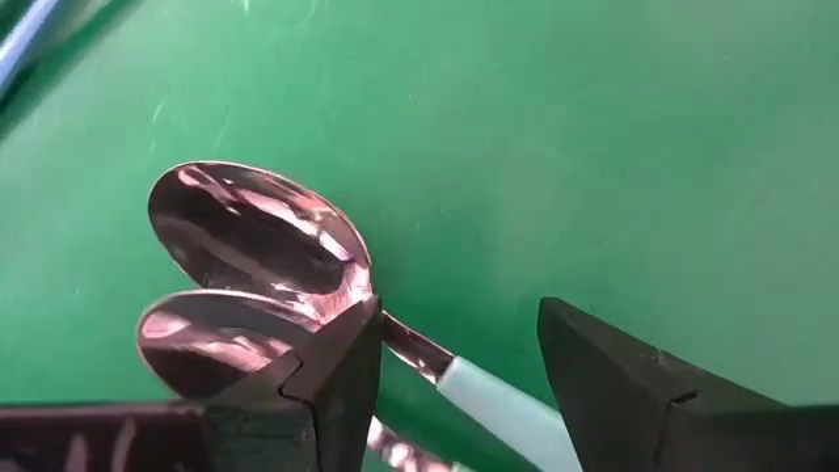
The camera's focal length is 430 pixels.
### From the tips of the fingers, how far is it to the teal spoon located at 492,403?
About 2.5 cm

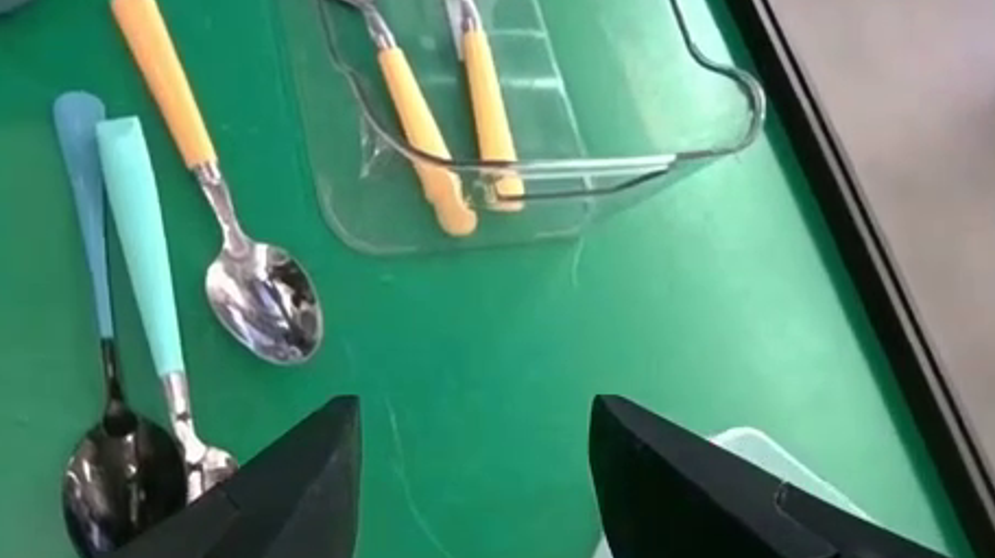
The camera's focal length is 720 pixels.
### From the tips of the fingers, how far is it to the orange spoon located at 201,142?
About 24.0 cm

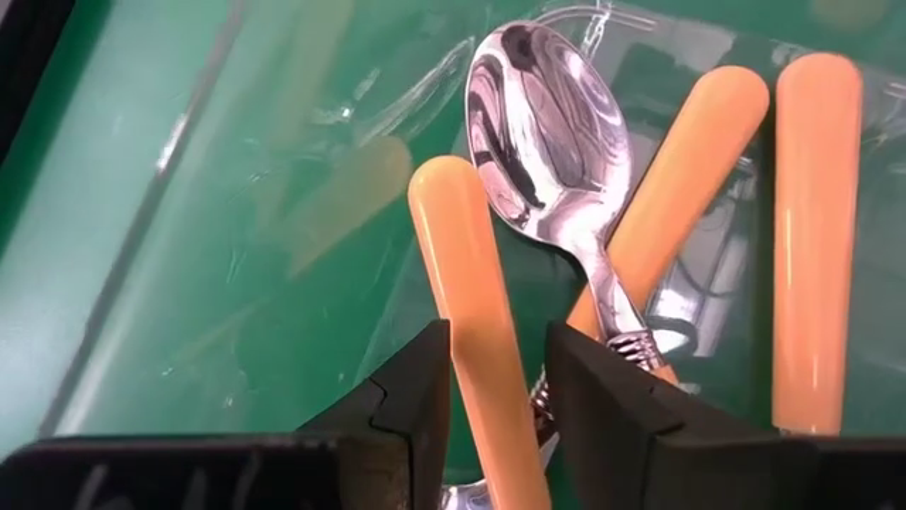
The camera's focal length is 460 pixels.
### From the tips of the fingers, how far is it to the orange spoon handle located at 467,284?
About 1.6 cm

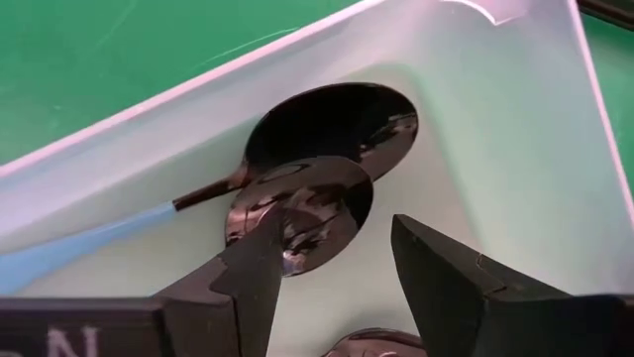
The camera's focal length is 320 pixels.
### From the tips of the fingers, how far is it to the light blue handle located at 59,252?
About 11.3 cm

